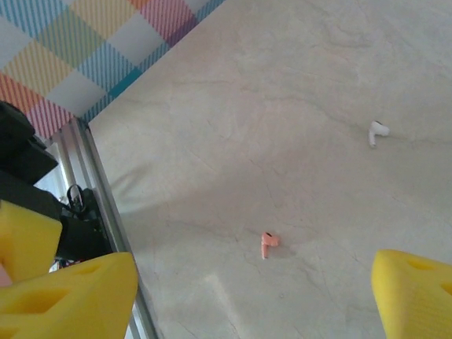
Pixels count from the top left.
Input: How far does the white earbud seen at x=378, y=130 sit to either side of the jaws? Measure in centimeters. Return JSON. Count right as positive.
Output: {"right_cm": 15.7}
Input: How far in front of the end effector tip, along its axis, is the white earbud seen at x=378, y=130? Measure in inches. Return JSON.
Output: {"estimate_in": 11.1}
